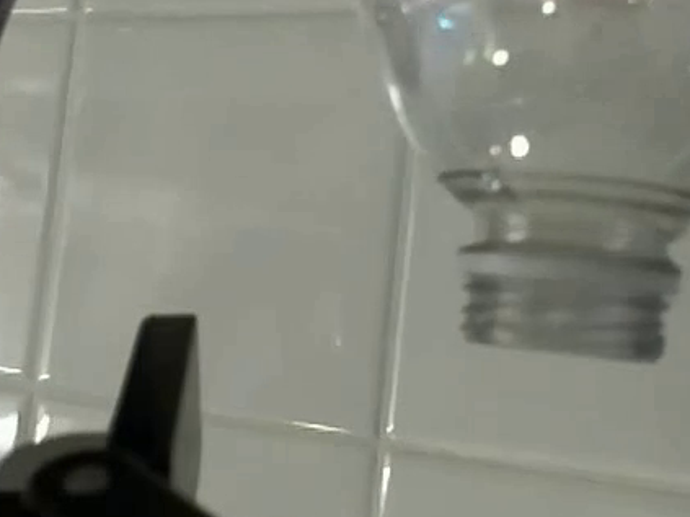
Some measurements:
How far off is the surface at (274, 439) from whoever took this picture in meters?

0.313m.

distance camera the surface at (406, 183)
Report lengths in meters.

0.303m.

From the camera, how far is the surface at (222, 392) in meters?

0.322m.

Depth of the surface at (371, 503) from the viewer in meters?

0.300m.

